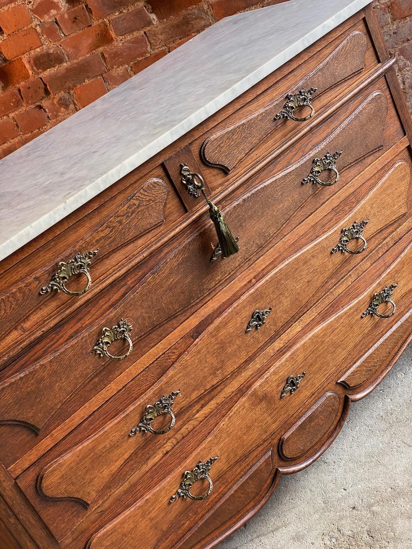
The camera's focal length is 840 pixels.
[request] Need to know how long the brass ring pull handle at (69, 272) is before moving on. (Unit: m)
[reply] I'd say 0.12 m.
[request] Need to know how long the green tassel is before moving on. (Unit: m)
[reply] I'd say 0.11 m.
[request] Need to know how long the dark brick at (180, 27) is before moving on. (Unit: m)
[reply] I'd say 0.17 m.
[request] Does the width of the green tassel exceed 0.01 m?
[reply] yes
